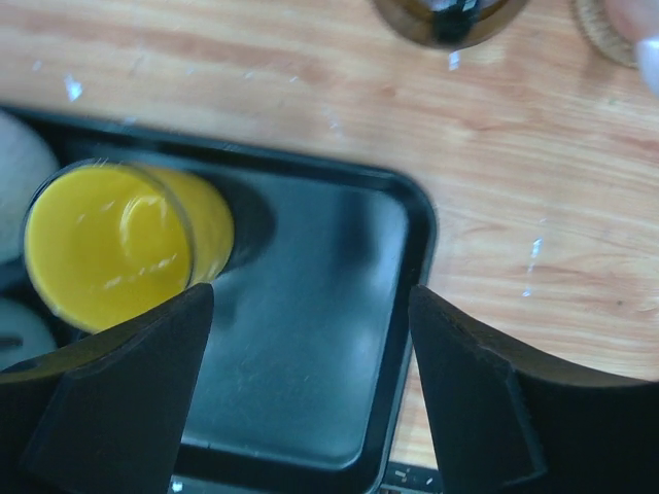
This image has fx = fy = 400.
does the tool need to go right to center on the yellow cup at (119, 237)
no
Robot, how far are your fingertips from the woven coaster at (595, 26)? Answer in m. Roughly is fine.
0.25
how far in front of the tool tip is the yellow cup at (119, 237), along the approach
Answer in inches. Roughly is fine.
4
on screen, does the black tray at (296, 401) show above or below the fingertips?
below
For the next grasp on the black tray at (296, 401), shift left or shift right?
left
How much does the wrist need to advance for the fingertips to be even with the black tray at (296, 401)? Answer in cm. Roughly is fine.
2
